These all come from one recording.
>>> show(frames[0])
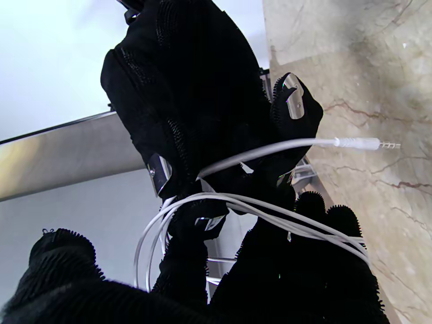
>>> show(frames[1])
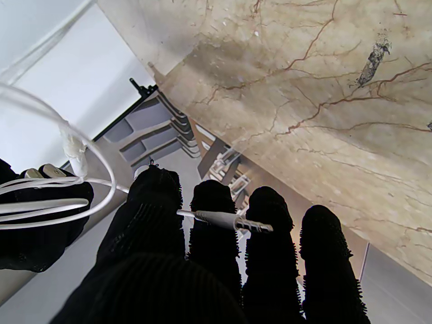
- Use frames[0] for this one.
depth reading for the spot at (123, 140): 92.3 centimetres
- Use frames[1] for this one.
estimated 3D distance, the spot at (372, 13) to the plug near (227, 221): 14.5 centimetres
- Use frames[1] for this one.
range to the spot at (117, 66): 143.0 centimetres
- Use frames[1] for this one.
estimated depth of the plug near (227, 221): 11.2 centimetres
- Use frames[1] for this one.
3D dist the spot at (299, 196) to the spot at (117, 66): 133.3 centimetres
